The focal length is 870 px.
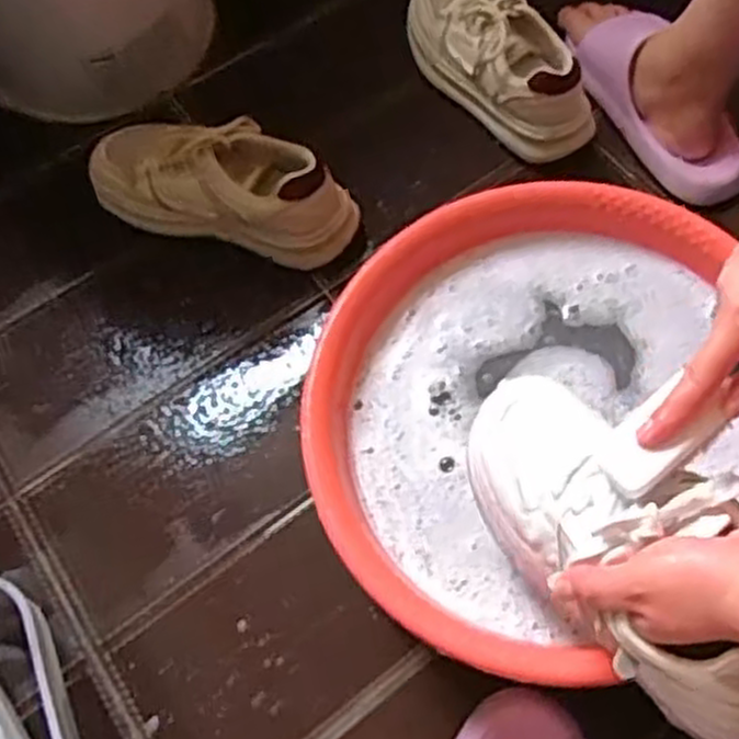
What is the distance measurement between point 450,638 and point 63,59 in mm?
637

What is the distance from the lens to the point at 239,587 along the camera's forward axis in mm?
702

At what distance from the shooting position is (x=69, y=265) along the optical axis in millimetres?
864

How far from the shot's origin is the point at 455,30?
0.820 meters

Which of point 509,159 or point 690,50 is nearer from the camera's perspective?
point 690,50

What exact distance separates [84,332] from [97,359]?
0.097 feet

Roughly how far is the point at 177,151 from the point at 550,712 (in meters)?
0.538

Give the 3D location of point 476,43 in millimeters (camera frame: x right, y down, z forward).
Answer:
(101, -312, 805)

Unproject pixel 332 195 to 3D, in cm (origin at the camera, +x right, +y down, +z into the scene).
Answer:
(-3.1, -15.5, 77.6)

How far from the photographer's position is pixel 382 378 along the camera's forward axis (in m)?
0.670

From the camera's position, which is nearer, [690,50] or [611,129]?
[690,50]

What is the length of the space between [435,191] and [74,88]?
0.369 m

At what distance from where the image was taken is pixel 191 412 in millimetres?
779

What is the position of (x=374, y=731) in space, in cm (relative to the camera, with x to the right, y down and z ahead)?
(0.7, 25.3, 64.7)

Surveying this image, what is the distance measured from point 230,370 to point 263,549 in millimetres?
161

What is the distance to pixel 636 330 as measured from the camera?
0.655 metres

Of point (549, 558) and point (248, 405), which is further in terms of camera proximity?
point (248, 405)

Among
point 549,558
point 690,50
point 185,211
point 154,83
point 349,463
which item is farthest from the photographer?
point 154,83

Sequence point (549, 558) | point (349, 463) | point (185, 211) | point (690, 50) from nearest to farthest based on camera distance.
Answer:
point (549, 558) → point (349, 463) → point (690, 50) → point (185, 211)

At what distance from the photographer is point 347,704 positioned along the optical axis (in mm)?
657

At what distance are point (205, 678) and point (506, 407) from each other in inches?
12.35

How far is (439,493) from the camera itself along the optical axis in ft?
2.070

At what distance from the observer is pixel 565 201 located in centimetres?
67.1
